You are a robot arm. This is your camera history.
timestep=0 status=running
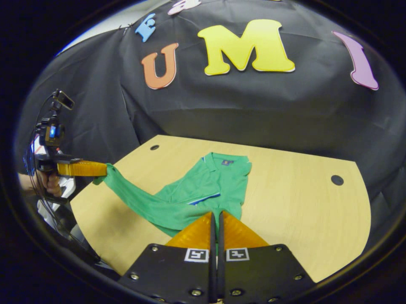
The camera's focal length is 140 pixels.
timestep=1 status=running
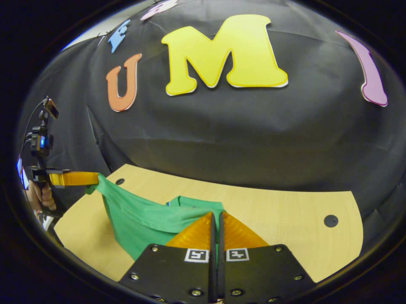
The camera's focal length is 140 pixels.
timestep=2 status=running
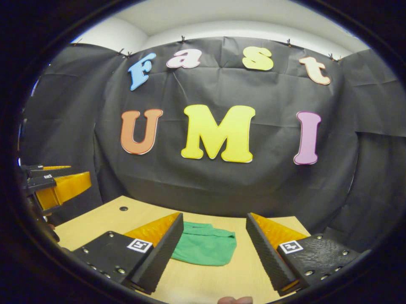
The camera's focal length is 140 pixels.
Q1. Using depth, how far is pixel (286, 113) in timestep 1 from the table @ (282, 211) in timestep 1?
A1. About 31.0 centimetres

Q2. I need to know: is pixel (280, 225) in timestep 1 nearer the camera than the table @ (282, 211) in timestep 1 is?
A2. Yep

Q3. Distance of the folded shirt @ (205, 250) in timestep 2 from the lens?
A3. About 38.4 centimetres

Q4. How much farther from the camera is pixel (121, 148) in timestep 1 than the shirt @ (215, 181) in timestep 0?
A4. 24.6 centimetres

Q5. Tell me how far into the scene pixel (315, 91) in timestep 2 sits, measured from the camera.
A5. About 53.1 centimetres

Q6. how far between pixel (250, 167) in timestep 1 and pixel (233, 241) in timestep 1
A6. About 34.8 centimetres

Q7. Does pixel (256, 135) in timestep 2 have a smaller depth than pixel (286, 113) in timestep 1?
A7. Nope

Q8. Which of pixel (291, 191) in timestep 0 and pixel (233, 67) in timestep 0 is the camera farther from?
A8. Pixel (233, 67) in timestep 0

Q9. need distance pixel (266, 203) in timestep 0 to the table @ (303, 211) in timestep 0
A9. About 11.1 centimetres

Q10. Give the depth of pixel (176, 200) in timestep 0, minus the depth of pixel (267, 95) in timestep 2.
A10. -25.1 centimetres

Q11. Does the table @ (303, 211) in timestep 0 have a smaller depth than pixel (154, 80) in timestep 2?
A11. Yep

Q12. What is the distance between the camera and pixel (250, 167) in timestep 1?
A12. About 40.1 centimetres

